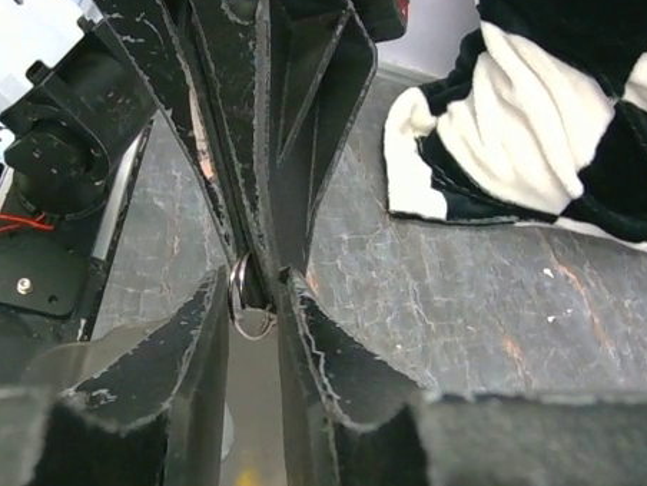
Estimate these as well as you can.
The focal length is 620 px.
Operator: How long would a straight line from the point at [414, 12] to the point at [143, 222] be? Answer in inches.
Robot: 14.3
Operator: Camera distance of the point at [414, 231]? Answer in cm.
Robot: 55.8
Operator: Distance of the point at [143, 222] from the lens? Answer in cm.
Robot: 46.6
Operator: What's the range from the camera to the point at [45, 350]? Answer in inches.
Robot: 15.6
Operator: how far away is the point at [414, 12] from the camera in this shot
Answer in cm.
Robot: 63.8
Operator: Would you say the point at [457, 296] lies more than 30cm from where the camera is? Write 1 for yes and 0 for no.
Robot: 1
